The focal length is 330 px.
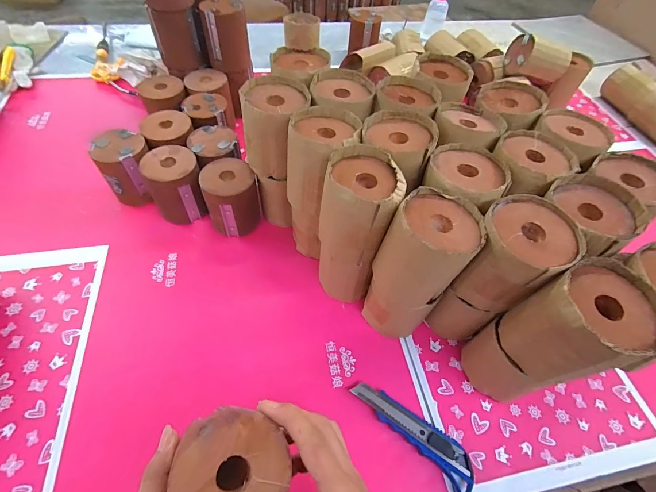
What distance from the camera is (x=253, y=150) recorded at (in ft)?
1.445

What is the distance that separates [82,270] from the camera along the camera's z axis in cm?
48.7

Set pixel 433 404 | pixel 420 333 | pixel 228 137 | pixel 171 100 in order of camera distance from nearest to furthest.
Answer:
pixel 433 404 < pixel 420 333 < pixel 228 137 < pixel 171 100

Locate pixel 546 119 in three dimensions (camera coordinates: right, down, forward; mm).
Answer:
(278, -161, 420)

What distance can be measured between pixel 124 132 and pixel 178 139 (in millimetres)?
85

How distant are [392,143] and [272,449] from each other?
1.051ft

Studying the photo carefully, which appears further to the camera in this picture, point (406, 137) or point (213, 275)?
point (213, 275)

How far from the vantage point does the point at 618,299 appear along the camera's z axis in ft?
0.915

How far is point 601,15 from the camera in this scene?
1.083 m

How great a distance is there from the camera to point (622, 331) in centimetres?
26.4

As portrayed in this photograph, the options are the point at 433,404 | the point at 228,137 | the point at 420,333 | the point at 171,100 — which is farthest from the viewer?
the point at 171,100

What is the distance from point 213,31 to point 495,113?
0.496m

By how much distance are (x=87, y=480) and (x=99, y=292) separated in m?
0.229

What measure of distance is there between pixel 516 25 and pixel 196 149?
3.719 feet

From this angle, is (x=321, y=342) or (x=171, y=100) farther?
(x=171, y=100)

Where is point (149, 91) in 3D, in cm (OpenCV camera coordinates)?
(-31.7, -27.5, 58.6)

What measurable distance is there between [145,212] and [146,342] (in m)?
0.226

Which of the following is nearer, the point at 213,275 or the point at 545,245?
the point at 545,245

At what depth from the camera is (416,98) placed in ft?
1.437

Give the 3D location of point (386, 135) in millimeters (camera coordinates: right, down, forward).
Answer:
(70, -130, 390)

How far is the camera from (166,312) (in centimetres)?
46.7

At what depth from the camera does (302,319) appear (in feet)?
1.540

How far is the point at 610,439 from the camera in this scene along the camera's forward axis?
0.397 metres
